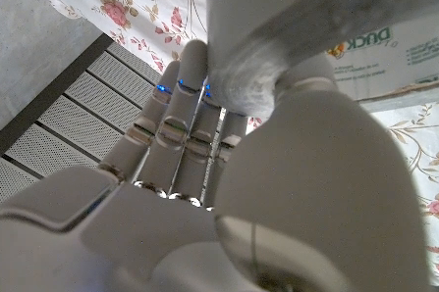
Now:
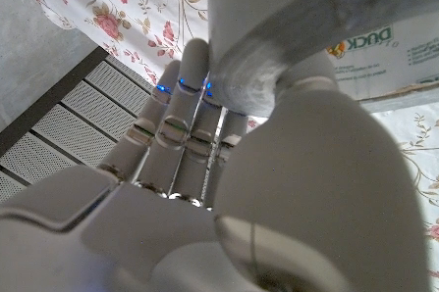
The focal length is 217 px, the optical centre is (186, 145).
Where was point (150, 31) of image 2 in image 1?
[158, 18]
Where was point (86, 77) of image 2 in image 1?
[89, 68]
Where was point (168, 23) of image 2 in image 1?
[176, 9]
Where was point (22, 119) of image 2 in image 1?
[27, 110]
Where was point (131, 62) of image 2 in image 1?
[137, 49]
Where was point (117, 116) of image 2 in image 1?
[120, 106]
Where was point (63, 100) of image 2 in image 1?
[67, 91]
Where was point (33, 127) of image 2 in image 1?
[39, 119]
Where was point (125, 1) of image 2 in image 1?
out of view
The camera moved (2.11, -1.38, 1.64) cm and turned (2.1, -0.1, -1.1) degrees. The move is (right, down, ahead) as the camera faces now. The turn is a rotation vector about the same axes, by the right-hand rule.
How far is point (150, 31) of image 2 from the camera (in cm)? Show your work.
In image 1: (158, 18)
Lens distortion: small, but non-square pixels can throw off triangulation
Depth by eye ≈ 45.1 cm
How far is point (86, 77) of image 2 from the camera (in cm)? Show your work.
In image 1: (89, 68)
Lens distortion: small, but non-square pixels can throw off triangulation
Depth by eye ≈ 110.8 cm
